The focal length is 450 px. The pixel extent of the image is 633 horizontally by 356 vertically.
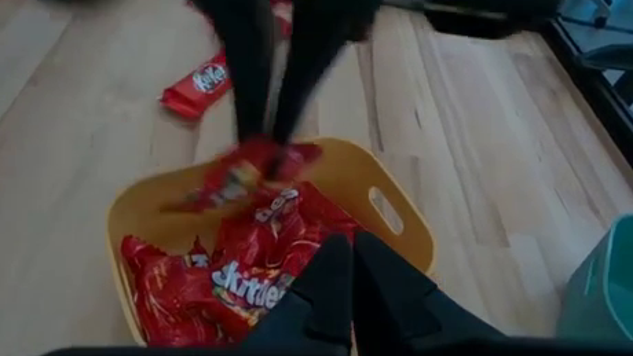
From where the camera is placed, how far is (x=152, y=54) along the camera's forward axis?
0.388 meters

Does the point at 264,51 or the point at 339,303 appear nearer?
the point at 339,303

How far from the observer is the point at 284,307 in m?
0.069

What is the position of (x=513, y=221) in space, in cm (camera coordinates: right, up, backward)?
(14.8, -3.3, -34.3)

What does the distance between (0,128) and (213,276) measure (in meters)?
0.204

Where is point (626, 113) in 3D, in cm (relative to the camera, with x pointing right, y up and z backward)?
(30.4, 6.4, -45.1)

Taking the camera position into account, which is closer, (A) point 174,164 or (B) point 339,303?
(B) point 339,303

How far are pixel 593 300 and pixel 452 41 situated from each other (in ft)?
1.130

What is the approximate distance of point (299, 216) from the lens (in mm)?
253

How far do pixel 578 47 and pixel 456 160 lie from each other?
0.271 m

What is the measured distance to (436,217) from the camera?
1.079 feet

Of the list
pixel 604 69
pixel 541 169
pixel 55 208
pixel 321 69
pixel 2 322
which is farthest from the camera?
pixel 604 69

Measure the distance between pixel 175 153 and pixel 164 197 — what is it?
8.2cm

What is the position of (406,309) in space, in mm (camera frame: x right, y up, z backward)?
(13, -20, -68)

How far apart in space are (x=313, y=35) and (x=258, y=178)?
63 millimetres

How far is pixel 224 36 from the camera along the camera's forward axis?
17.1 cm

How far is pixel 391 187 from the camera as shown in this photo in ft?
0.870

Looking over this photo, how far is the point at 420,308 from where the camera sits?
68mm

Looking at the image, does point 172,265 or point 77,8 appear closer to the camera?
point 172,265

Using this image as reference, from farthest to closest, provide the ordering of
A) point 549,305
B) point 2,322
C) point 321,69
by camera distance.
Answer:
point 549,305
point 2,322
point 321,69

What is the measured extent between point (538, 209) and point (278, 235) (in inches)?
8.80

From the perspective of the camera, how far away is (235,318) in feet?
0.694

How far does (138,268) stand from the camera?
0.223m
